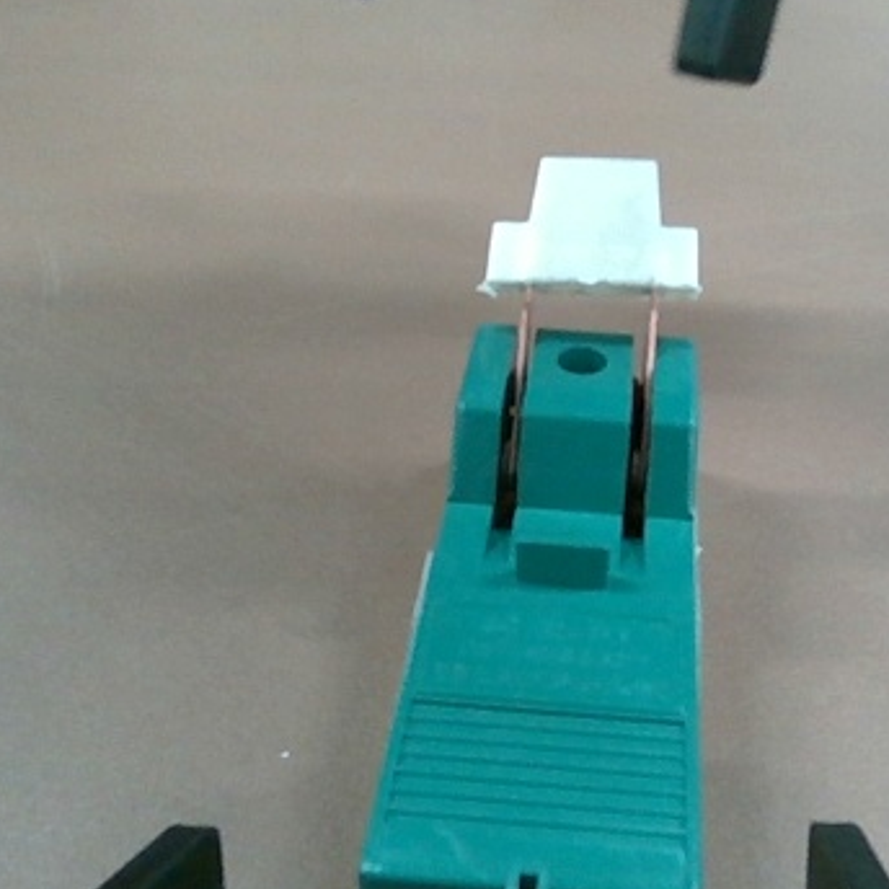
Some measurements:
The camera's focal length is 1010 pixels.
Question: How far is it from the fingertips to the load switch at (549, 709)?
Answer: 1.6 inches

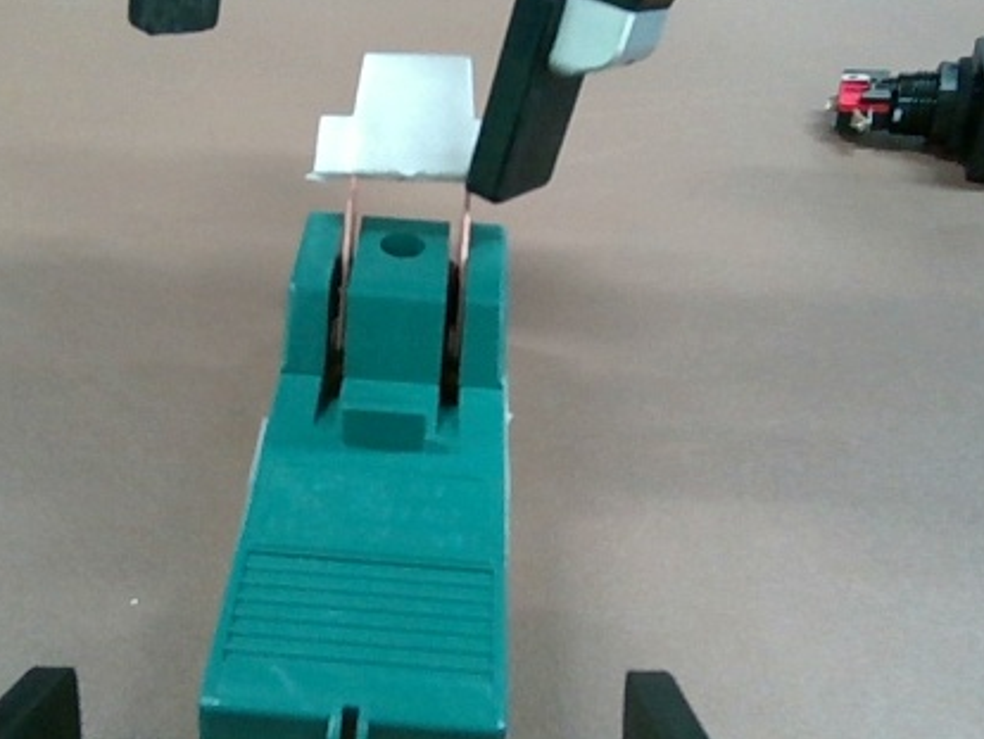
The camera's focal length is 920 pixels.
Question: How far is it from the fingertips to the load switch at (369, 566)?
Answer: 1.5 inches

